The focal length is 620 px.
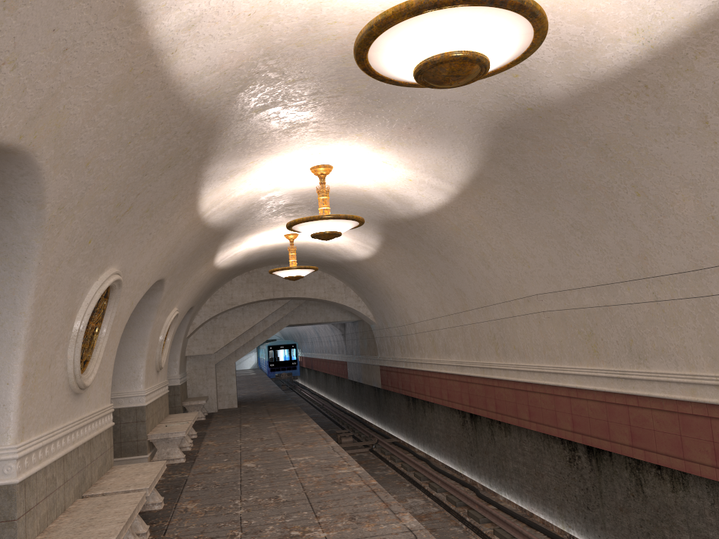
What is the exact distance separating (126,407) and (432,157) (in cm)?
646

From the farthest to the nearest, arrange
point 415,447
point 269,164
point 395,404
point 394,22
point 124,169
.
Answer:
point 395,404 → point 415,447 → point 269,164 → point 124,169 → point 394,22

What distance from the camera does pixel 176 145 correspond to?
202 inches

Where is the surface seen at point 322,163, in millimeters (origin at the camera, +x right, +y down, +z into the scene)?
(-462, -1340, 7873)

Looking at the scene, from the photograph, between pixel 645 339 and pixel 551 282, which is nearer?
pixel 645 339

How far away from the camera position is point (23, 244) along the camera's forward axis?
3.99m

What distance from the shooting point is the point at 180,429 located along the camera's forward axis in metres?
10.4

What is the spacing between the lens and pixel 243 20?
3.87 meters

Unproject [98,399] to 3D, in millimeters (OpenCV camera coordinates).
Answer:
(-2857, 1421, 6813)

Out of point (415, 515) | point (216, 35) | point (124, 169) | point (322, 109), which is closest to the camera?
point (216, 35)

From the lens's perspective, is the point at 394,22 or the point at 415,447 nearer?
the point at 394,22

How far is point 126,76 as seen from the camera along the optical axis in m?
3.58

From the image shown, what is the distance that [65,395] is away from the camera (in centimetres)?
550

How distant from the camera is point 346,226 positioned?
7.83 metres

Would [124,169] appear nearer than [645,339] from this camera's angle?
Yes

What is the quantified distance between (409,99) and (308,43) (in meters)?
1.56

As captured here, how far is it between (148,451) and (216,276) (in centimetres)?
495

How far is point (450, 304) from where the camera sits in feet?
37.3

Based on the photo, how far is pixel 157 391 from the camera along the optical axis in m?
11.6

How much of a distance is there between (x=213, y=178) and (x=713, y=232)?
4824 mm

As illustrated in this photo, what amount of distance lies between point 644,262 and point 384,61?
3.83 m

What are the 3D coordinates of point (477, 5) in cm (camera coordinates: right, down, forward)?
(54, -120, 285)

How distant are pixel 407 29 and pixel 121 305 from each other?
17.5 ft
